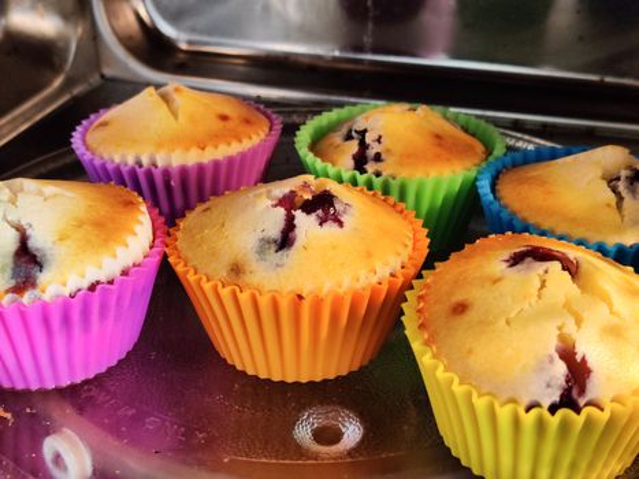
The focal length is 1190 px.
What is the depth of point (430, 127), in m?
0.40
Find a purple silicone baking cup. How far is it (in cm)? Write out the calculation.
Location: (181, 177)
Edge pixels: (88, 174), (266, 166)
Apparent span = √((266 - 88)² + (174 - 166)²) = 178 px
Physical span ≈ 6.0 cm
Distance = focal length × physical span / apparent span = 1190 × 6.0 / 178 = 40.1 cm
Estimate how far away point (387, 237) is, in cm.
34.0
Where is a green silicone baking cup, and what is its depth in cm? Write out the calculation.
Location: (411, 192)
Edge pixels: (296, 137), (476, 197)
Apparent span = √((476 - 296)² + (197 - 137)²) = 190 px
Physical span ≈ 6.3 cm
Distance = focal length × physical span / apparent span = 1190 × 6.3 / 190 = 39.5 cm
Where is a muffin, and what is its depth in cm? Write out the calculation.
Location: (297, 274)
Edge pixels: (179, 277), (418, 268)
Apparent span = √((418 - 179)² + (277 - 268)²) = 239 px
Physical span ≈ 6.7 cm
Distance = focal length × physical span / apparent span = 1190 × 6.7 / 239 = 33.4 cm
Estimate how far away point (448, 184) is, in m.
0.38
